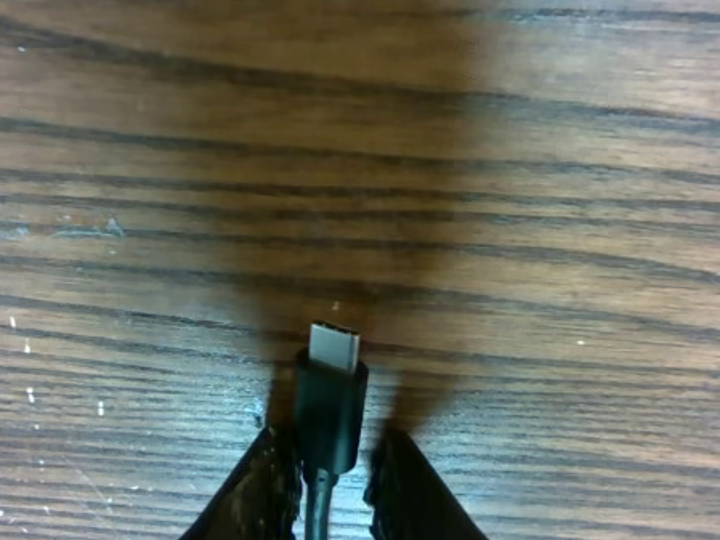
In three-dimensional space, how far apart are point (92, 15) and point (675, 427)?
(A) 117 mm (B) 226 mm
(A)
Along the viewing direction, how far away is point (715, 257)?
(A) 83 mm (B) 58 mm
(A)
how far away is point (82, 326) from the camera in this shot
(A) 41 mm (B) 88 mm
(B)
